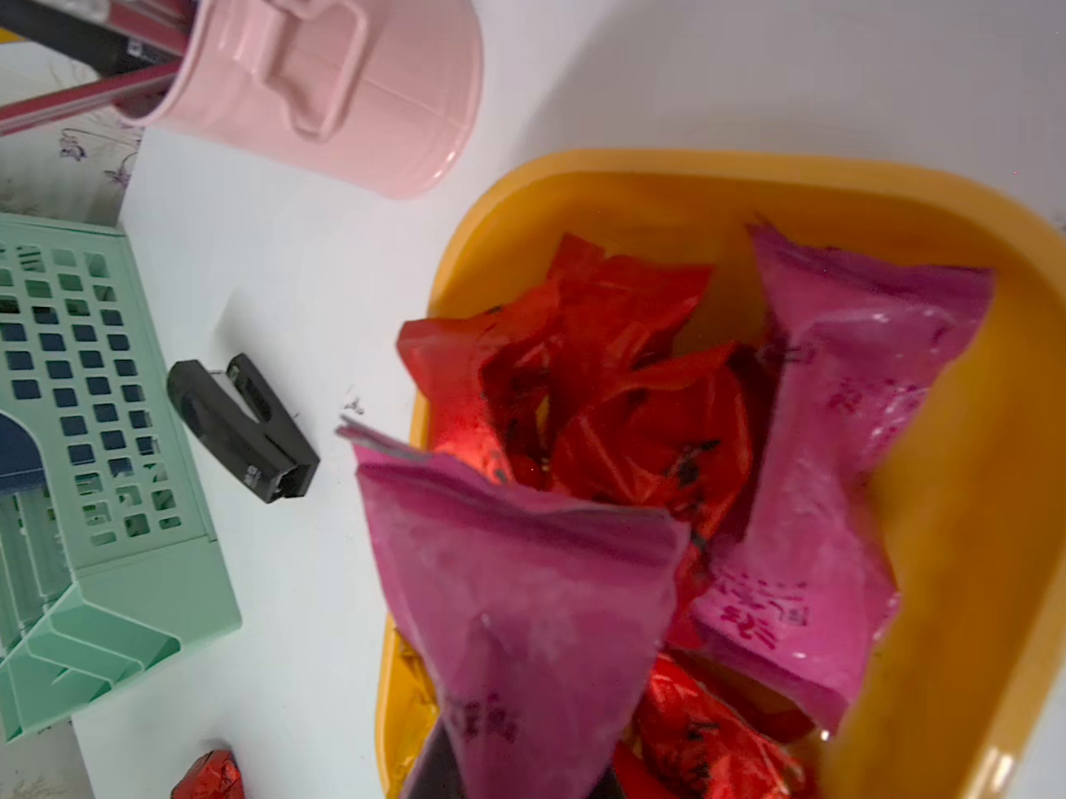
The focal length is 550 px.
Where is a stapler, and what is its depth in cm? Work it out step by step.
Pixel: (242, 428)
Endpoints: (193, 360), (300, 497)
Span in pixels = √((300 - 193)² + (497 - 360)²) = 174 px
Actual span ≈ 10.0 cm
Distance = focal length × actual span / span in pixels = 550 × 10.0 / 174 = 31.6 cm
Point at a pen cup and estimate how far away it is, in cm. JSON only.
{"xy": [329, 71], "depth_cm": 18.2}
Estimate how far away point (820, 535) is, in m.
0.131
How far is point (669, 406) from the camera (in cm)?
14.7
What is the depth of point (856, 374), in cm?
12.6
